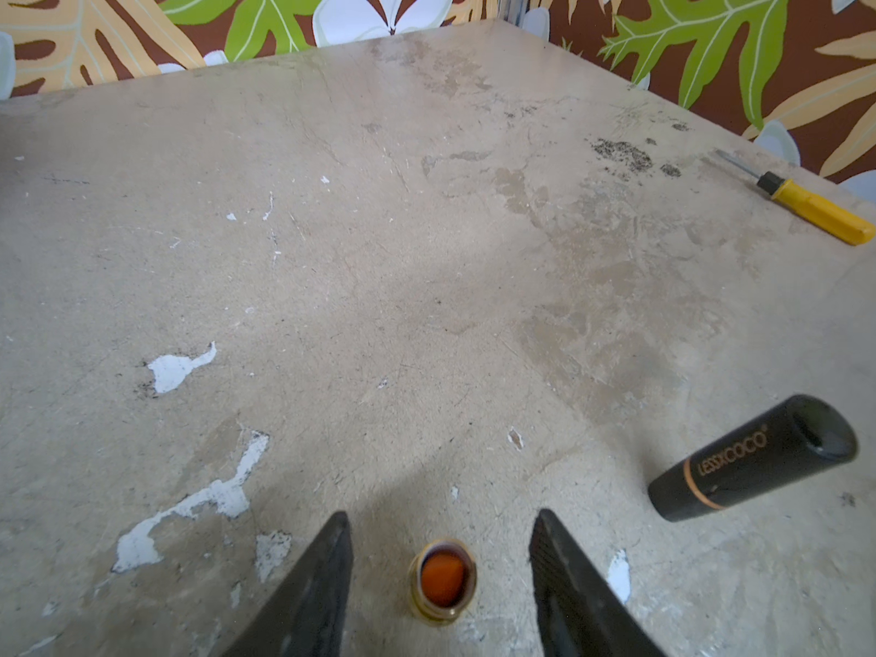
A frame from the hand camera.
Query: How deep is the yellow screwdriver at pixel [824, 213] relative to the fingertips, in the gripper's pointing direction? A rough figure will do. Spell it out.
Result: twenty-five centimetres
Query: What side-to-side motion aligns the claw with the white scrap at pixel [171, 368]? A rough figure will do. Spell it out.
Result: left fourteen centimetres
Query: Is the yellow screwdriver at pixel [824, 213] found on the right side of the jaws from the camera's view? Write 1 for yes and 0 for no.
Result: 1
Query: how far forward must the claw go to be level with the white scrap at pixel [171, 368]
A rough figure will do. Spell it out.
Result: nine centimetres
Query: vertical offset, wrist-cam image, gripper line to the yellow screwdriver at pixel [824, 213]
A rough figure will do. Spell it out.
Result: up three centimetres
